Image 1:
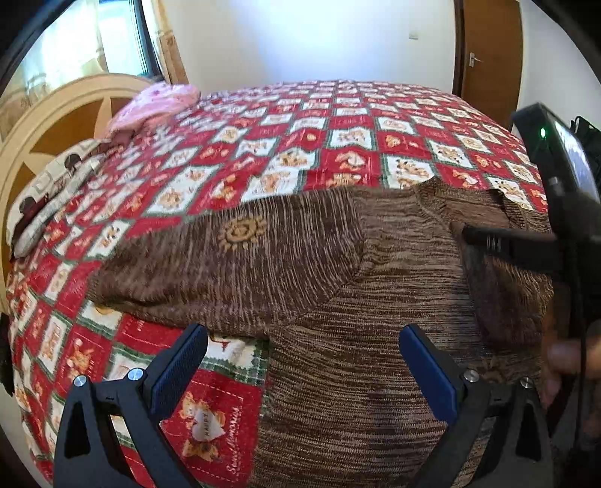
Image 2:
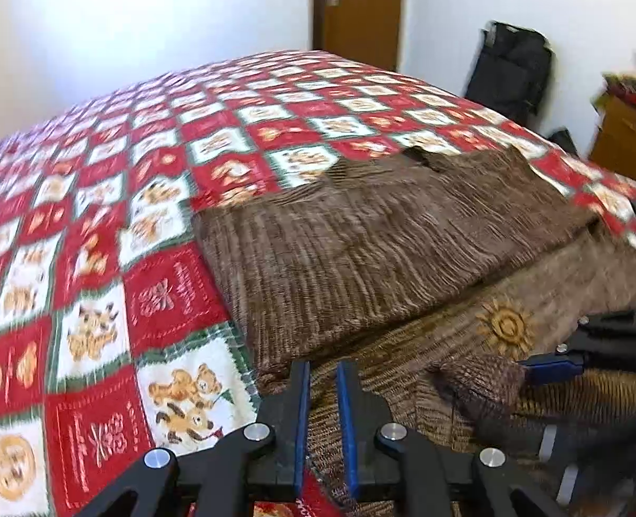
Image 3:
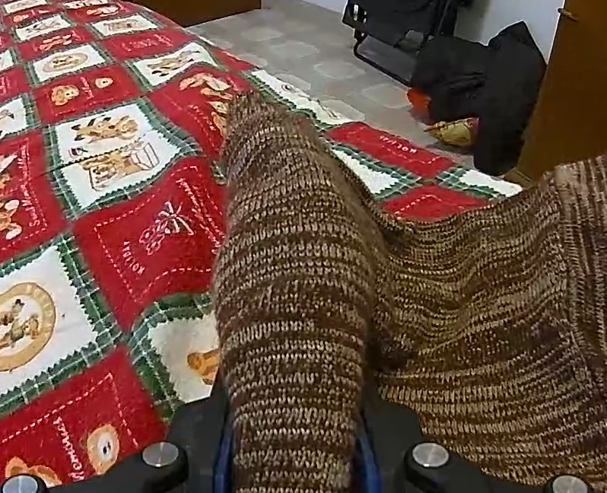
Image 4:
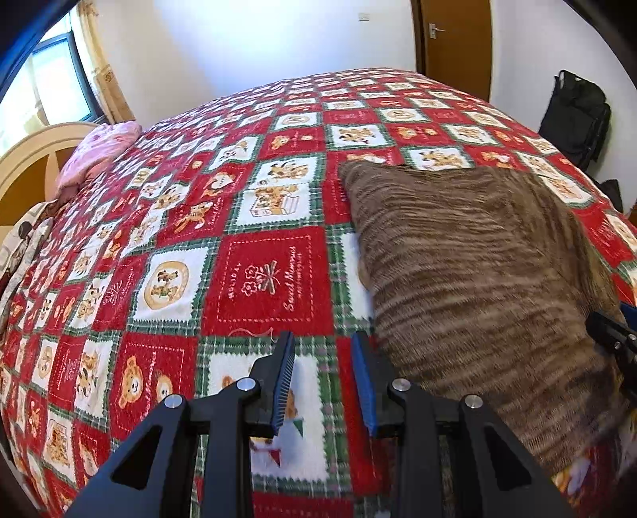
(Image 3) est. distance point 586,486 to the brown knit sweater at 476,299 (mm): 77
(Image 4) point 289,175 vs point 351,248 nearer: point 351,248
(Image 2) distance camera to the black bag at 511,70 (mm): 1340
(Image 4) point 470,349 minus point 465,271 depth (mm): -22
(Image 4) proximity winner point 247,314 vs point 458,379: point 458,379
